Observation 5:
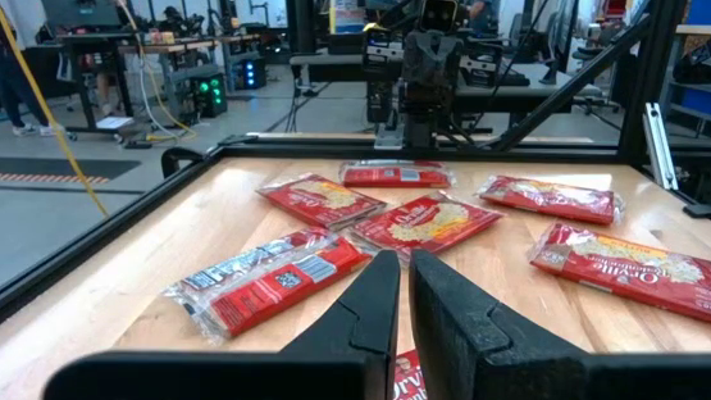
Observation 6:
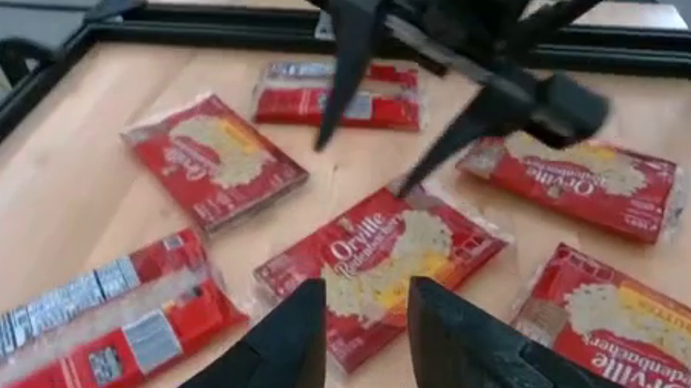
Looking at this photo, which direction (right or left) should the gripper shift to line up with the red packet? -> right
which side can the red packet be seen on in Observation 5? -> right
